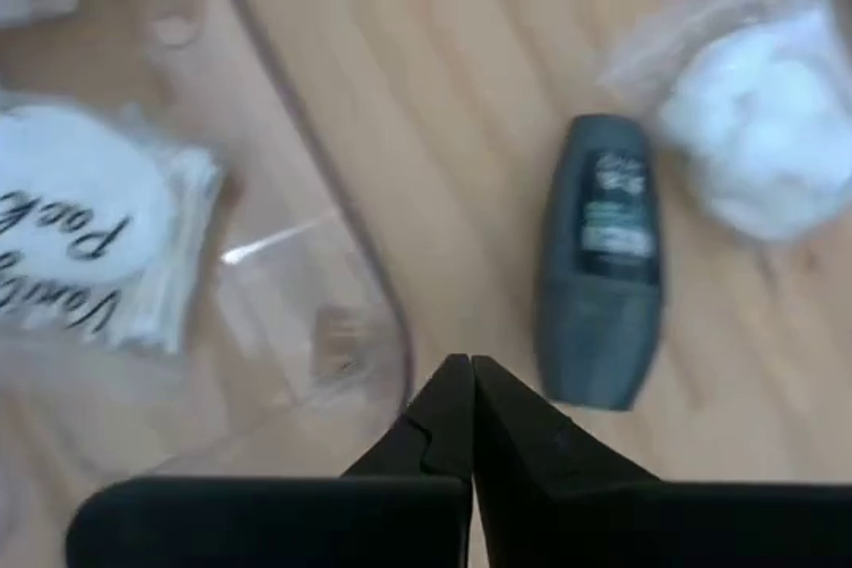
Guess the length of the grey oval stick. (Unit: centimeters) Just the number. Answer: 11
narrower than 8cm, the grey oval stick? (yes/no) Answer: Yes.
Compute the depth of the white crinkly packet in camera coordinates. (Unit: centimeters) Just the number. Answer: 19
